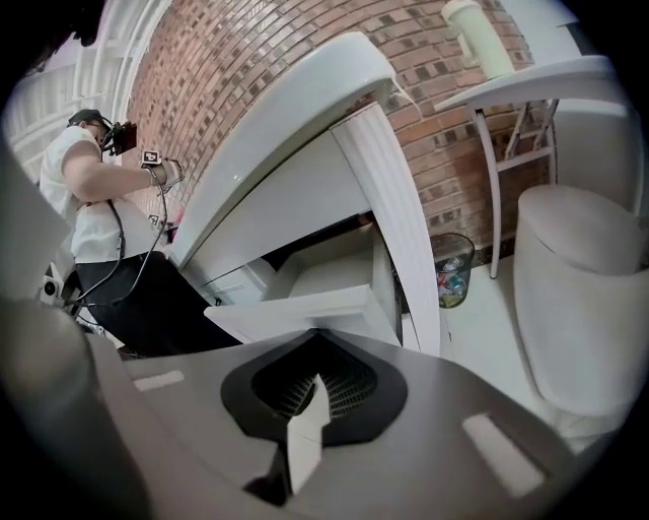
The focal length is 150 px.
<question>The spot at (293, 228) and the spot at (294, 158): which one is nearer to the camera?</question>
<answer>The spot at (294, 158)</answer>
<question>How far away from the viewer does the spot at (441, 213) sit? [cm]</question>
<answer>Roughly 56.2 centimeters</answer>
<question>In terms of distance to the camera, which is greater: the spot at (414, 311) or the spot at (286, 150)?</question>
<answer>The spot at (414, 311)</answer>
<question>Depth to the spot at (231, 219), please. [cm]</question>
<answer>Roughly 21.5 centimeters</answer>
